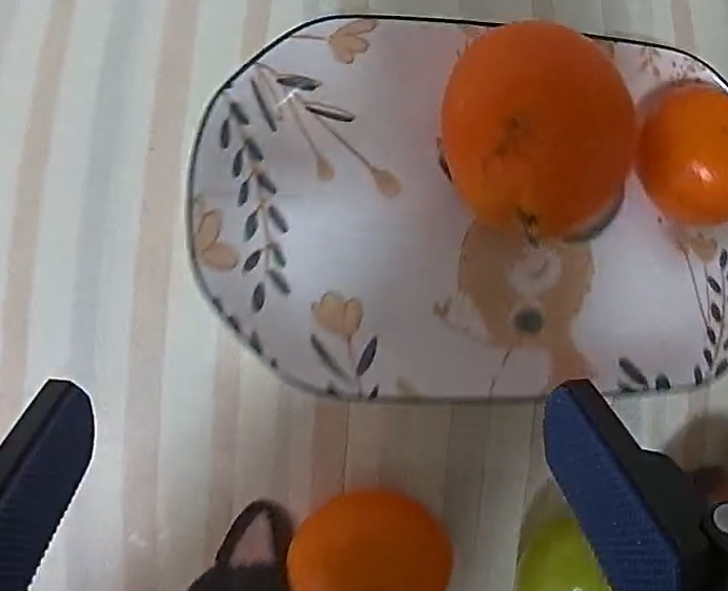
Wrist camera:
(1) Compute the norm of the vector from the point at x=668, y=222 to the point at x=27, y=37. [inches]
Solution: 12.7 inches
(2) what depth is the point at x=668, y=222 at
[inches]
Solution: 11.1 inches
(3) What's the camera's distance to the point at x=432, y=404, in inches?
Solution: 10.9 inches
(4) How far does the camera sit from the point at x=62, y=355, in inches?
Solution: 10.4 inches
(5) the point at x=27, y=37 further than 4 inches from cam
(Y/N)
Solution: Y
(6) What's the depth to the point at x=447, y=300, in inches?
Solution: 10.7 inches
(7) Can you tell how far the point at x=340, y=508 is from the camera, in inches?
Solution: 9.4 inches
